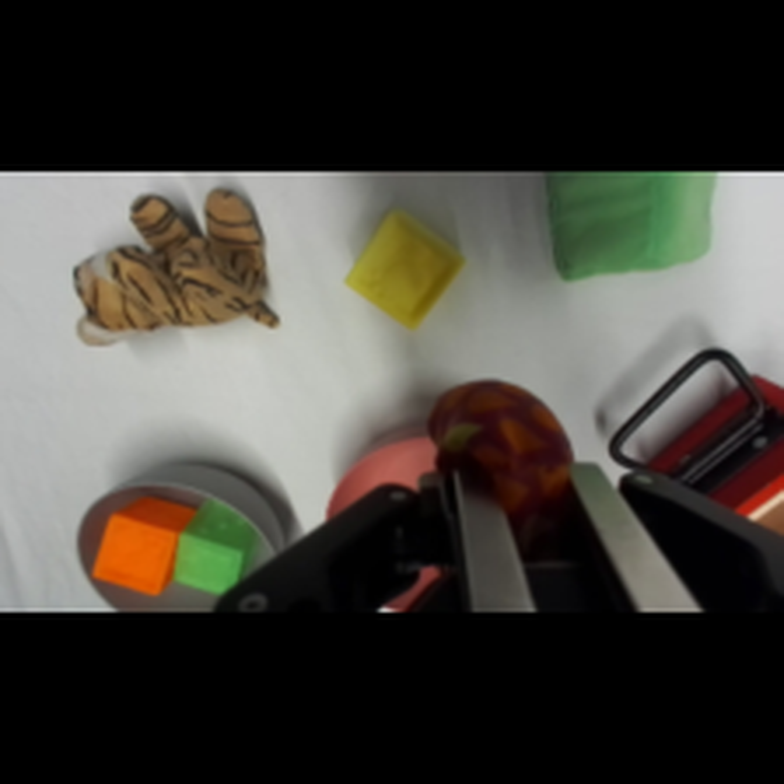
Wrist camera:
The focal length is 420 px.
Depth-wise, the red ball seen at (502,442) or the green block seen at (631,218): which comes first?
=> The red ball is nearer the lens.
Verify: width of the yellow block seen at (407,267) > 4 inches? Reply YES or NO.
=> NO
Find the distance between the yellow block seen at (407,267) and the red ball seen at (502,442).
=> Looks like 7.1 inches.
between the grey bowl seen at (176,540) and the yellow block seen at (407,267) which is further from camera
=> the grey bowl
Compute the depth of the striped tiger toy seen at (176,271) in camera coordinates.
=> I'd estimate 9.4 inches.
